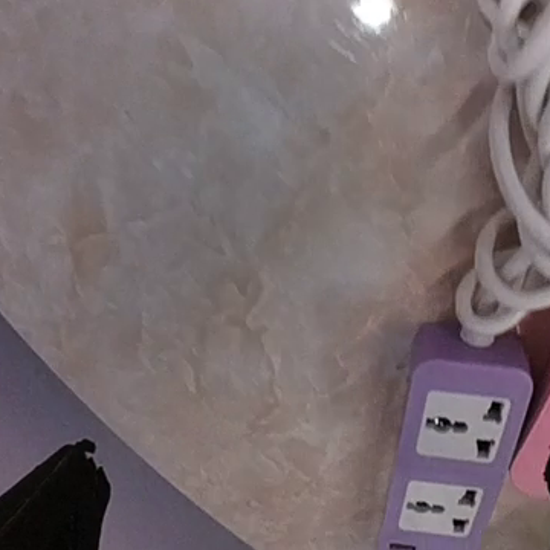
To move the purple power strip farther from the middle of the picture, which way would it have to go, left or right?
right

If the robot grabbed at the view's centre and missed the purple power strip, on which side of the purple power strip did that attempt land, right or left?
left

